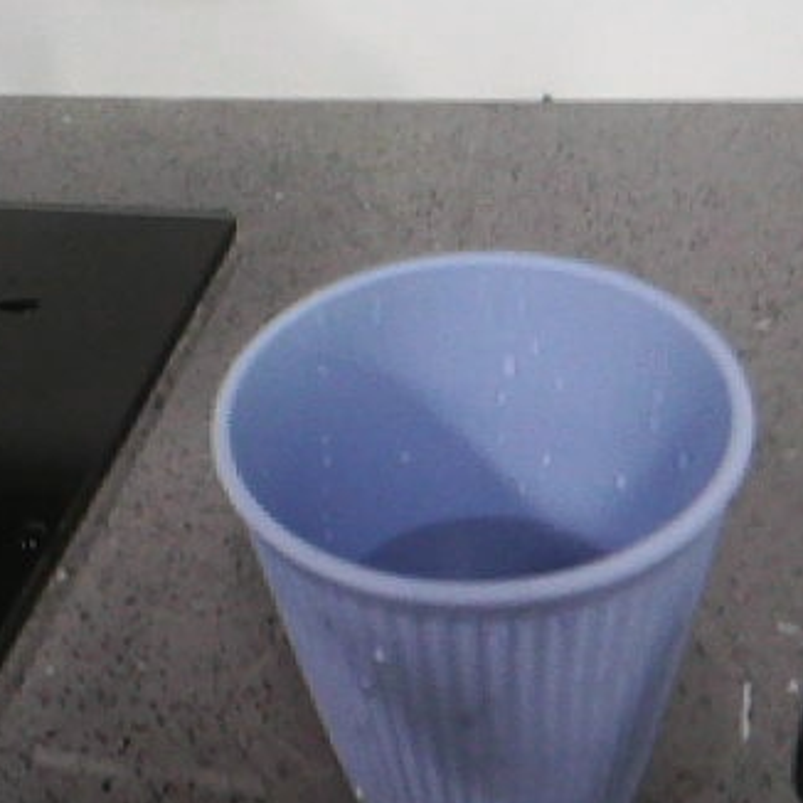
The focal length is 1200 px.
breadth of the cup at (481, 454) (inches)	3.0
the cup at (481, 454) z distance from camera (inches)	9.4
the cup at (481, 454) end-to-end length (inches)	4.2
